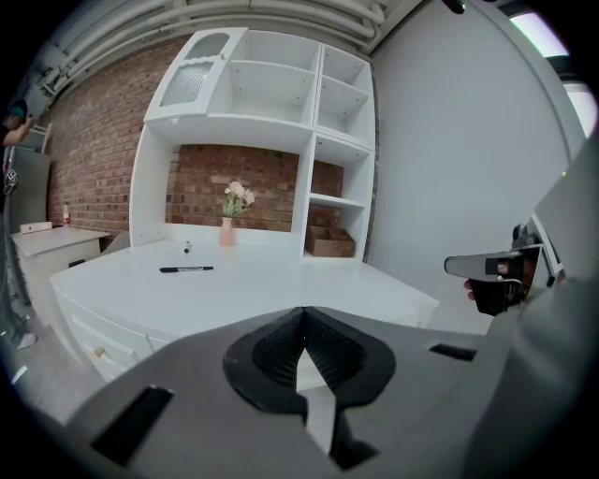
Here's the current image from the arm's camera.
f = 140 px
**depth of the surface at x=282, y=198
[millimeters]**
Looks like 779 mm.

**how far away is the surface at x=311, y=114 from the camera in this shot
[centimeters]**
Maybe 45.1 cm.

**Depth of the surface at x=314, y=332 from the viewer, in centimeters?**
It's 9.0 cm away.

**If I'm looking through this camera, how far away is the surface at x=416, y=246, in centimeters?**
About 61.8 cm from the camera.

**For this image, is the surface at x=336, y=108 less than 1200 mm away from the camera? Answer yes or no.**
Yes.

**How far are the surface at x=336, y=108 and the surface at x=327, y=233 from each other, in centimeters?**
That's roughly 72.2 cm.

